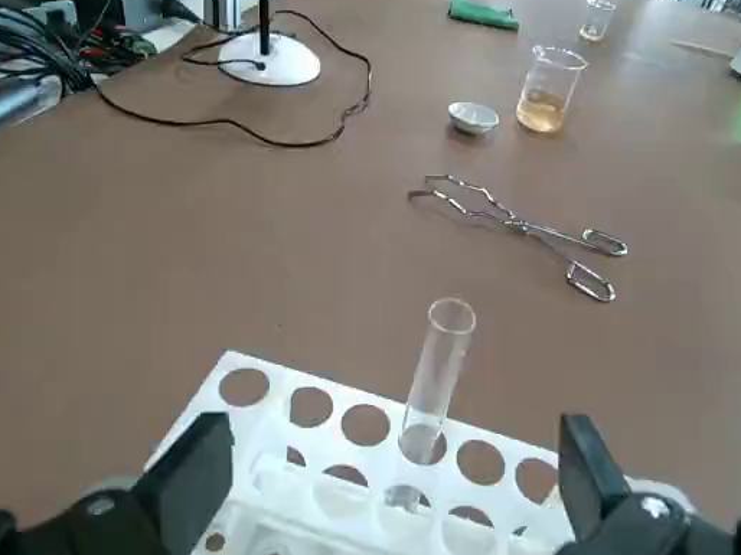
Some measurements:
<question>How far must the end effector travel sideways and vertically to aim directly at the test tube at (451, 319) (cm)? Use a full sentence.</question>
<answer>You point straight at the test tube at (451, 319) after moving 1.7 cm right and 1.2 cm up.</answer>
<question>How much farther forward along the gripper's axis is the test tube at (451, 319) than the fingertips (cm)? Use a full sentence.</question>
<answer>The gripper's remaining advance to be level with the test tube at (451, 319) is 6.3 cm.</answer>
